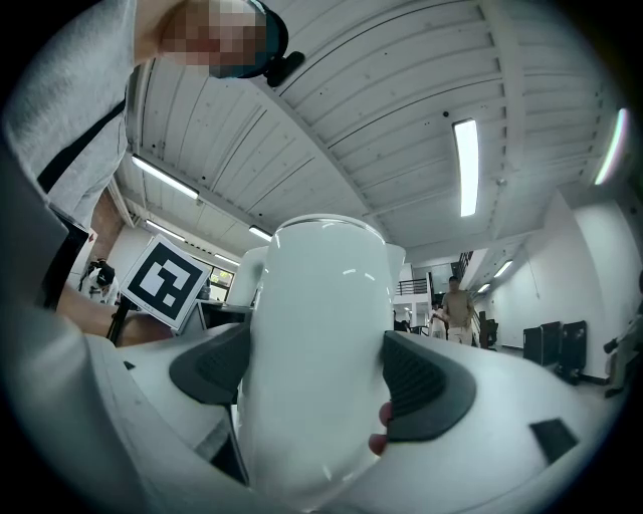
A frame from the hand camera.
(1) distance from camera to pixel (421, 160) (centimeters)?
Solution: It's 124.7cm away.
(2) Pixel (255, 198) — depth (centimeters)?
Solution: That's 211.3cm.
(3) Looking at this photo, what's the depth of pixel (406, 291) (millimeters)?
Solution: Depth: 6299mm.
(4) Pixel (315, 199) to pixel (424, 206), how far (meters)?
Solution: 1.558m
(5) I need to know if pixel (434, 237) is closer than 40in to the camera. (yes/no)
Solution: no
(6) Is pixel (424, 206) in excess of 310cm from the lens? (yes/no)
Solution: no
